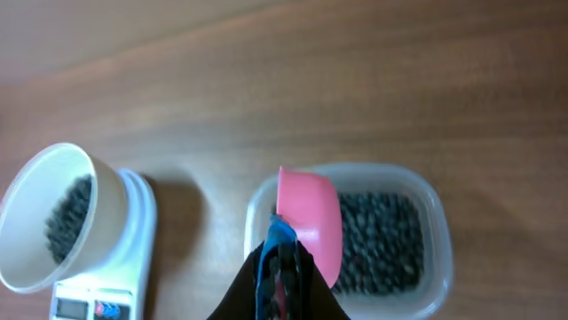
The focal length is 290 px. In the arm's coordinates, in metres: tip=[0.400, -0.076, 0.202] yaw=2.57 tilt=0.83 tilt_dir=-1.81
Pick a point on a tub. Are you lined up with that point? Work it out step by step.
Tub: at (436, 221)
Going straight down, the gripper lands at: (280, 265)
Error right in the image ~ 0.070 m
Error up in the image ~ 0.028 m
Image right, in the arm's axes = (cos(yaw), sin(yaw)) = (cos(2.57), sin(2.57)) = (-0.841, 0.541)
Image up, in the arm's axes = (-sin(yaw), cos(yaw)) = (-0.541, -0.841)
Move = error right * image right + error up * image up = 0.070 * (-0.841, 0.541) + 0.028 * (-0.541, -0.841) = (-0.074, 0.014) m
Goal = tip + move = (0.400, -0.076) + (-0.074, 0.014) = (0.326, -0.062) m
Length of the move = sqrt((-0.074)**2 + 0.014**2) = 0.075 m
Lined up (within 0.02 m)? 0.075 >= 0.02, so no
